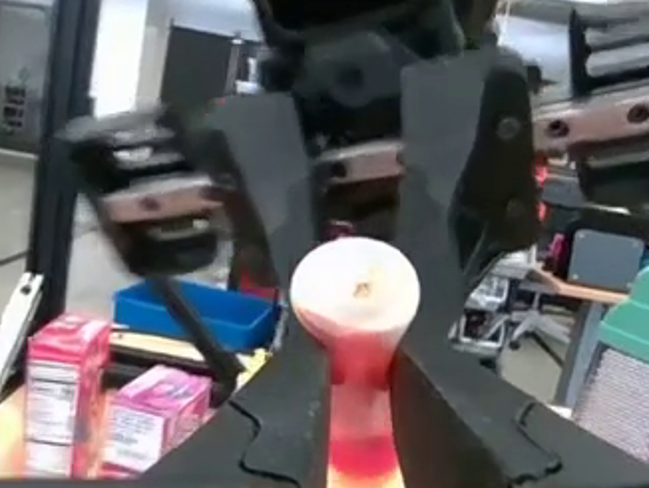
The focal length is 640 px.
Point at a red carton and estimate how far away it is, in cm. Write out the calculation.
Pixel: (158, 411)
Endpoints: (103, 453), (200, 376)
Size in pixels = sqrt((200 - 103)**2 + (453 - 376)**2) = 124 px
True size ~ 8.0 cm
Depth = focal length * true size / size in pixels = 640 * 8.0 / 124 = 41.3 cm
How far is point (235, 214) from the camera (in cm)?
17.8
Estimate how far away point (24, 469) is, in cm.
48.5
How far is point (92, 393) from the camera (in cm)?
51.0
